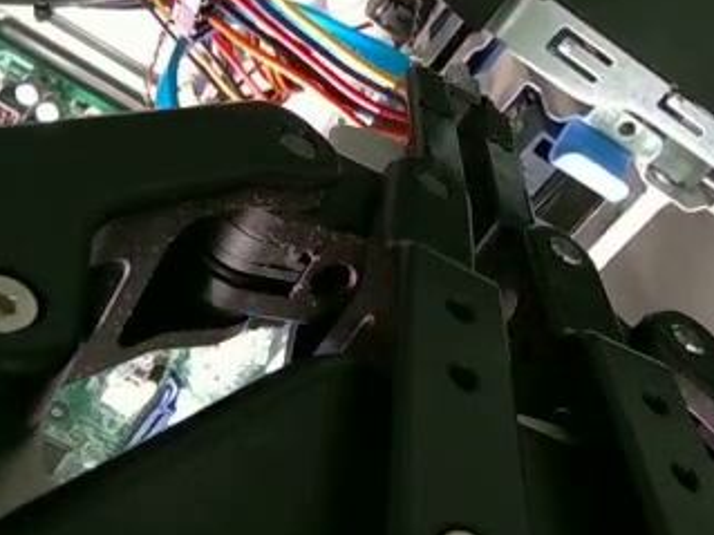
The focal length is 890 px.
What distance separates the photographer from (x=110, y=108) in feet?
1.087

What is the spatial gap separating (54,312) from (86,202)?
0.016m

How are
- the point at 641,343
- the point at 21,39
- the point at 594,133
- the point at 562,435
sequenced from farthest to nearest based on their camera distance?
1. the point at 21,39
2. the point at 594,133
3. the point at 641,343
4. the point at 562,435

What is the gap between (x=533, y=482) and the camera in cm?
8.8

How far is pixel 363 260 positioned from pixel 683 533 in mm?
53

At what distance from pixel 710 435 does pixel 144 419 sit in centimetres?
34.2

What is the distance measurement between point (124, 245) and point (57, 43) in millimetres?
263

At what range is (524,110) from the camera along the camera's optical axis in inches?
7.34

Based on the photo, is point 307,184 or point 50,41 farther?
point 50,41

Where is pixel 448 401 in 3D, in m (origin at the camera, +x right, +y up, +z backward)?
(0.008, -0.012, -0.081)

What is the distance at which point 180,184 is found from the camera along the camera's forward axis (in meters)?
0.096

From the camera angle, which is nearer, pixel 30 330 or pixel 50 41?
pixel 30 330

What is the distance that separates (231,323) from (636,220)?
0.110 m

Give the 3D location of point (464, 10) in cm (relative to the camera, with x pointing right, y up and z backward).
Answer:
(1.9, 4.5, -15.0)

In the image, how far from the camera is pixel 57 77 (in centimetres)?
32.6

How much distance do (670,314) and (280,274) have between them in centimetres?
5.6

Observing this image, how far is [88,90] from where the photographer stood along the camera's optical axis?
0.330 meters

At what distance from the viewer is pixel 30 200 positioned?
83 mm

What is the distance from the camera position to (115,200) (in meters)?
0.088

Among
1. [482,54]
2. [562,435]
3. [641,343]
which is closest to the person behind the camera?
[562,435]

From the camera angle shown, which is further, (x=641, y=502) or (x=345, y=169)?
(x=345, y=169)

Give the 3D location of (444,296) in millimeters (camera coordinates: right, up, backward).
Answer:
(9, -3, -94)

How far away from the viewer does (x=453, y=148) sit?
5.42 inches
